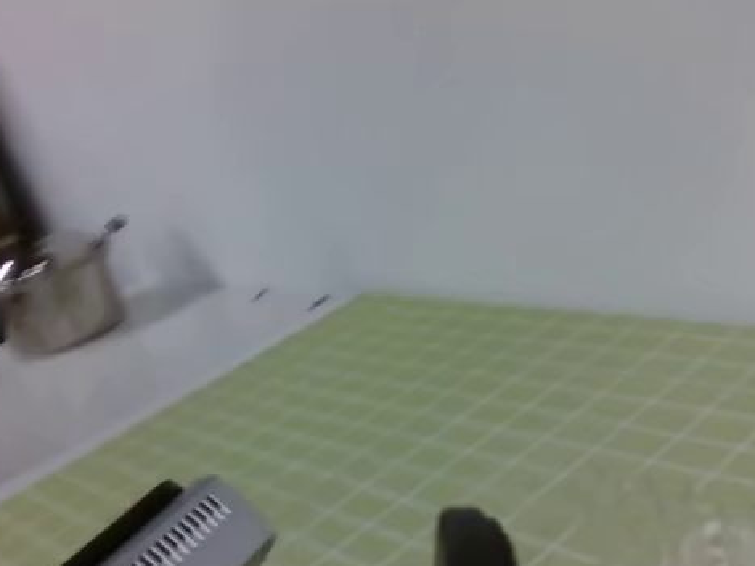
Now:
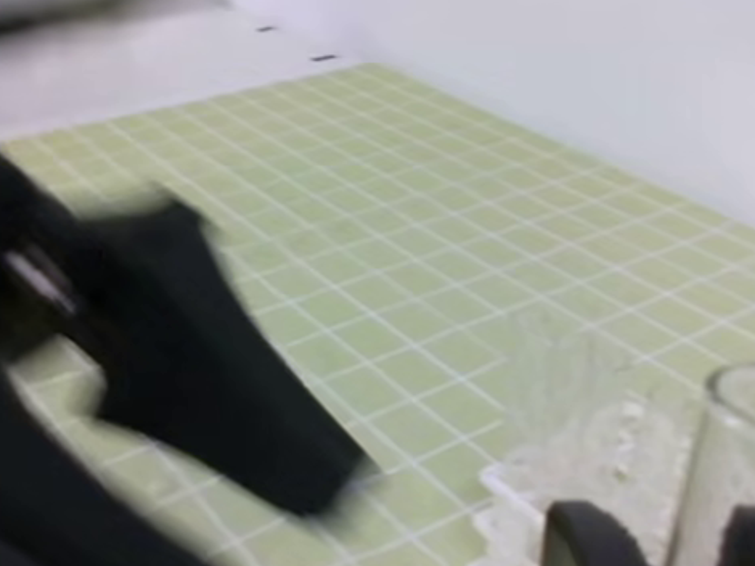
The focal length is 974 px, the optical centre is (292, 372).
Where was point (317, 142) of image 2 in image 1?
[340, 377]
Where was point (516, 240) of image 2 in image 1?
[551, 405]
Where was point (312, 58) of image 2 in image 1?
[310, 307]
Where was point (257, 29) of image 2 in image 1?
[253, 299]
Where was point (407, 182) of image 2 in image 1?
[433, 386]
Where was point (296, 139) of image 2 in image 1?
[320, 380]
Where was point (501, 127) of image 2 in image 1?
[498, 312]
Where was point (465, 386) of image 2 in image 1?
[557, 553]
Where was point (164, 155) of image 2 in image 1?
[210, 432]
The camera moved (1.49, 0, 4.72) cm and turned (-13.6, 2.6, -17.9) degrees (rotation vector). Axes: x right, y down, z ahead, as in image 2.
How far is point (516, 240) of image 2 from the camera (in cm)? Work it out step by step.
Same point in image 1: (551, 405)
Lens distortion: small
Without the rotation = (551, 405) rotated by (13.6, -2.6, 17.9) degrees = (521, 248)
Parallax in y = 248 - 240 = 8 px, too small to triangulate
Estimated depth ≈ 76.6 cm
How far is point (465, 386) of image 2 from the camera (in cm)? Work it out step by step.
Same point in image 1: (557, 553)
Lens distortion: small
Without the rotation = (557, 553) rotated by (13.6, -2.6, 17.9) degrees = (474, 386)
Parallax in x = 474 - 465 = 9 px, too small to triangulate
Estimated depth ≈ 59.8 cm
